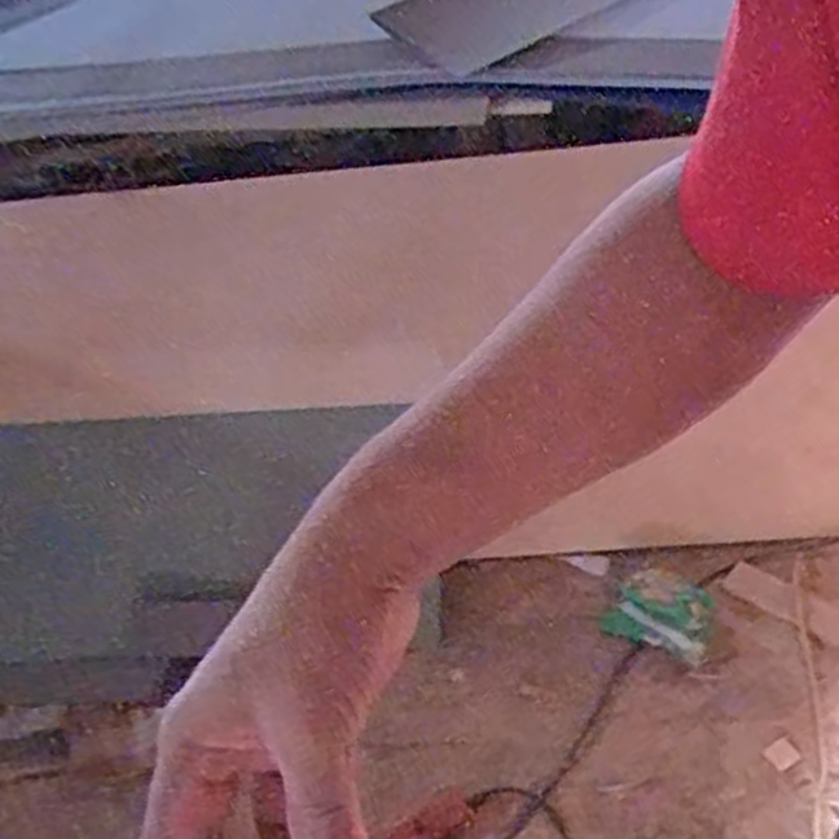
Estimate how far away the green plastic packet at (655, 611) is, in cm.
144.7
